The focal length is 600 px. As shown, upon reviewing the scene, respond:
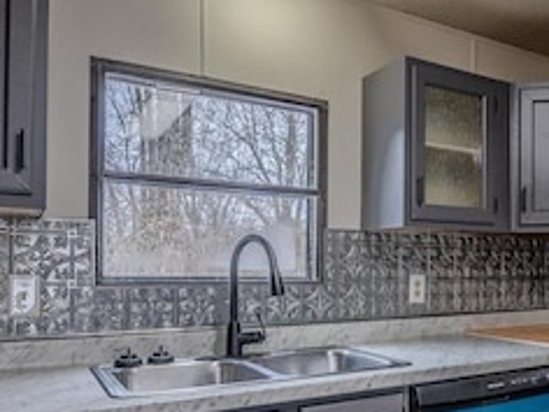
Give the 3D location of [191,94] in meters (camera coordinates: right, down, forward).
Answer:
(-0.27, -0.40, 2.36)

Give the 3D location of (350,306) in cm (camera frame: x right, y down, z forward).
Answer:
(34, 43, 249)

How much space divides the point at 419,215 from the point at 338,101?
0.62 m

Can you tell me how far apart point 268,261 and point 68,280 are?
66 cm

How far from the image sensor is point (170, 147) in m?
2.31

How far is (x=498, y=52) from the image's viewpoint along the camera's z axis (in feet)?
9.94

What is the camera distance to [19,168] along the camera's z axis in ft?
5.73

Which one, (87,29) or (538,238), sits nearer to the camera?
(87,29)

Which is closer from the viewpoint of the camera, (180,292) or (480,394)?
(480,394)

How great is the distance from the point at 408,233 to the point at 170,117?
1119mm

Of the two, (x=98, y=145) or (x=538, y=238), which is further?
(x=538, y=238)

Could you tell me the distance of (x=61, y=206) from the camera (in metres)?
2.10

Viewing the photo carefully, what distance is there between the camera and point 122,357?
2.01 metres

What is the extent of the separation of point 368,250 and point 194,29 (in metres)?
1.10

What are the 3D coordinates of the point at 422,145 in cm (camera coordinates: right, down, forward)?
(61, -24, 238)

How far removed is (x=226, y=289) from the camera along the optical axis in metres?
2.29

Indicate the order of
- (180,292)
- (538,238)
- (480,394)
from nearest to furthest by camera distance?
1. (480,394)
2. (180,292)
3. (538,238)

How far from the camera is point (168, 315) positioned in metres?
2.18

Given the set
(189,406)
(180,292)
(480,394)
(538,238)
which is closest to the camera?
(189,406)

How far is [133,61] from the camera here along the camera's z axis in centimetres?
223

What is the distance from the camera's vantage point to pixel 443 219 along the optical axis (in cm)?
238

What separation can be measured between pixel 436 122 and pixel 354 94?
1.27 feet

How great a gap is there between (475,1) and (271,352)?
1.73 meters
